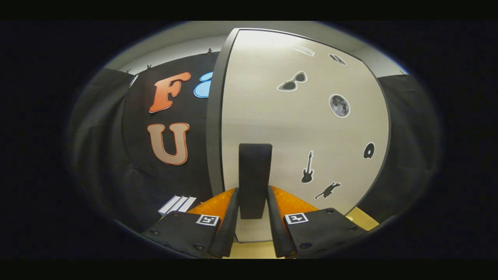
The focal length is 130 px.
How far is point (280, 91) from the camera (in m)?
0.167
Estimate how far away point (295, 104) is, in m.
0.172
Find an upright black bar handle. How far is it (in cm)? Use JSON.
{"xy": [255, 171], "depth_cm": 13.3}
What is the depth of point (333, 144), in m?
0.191
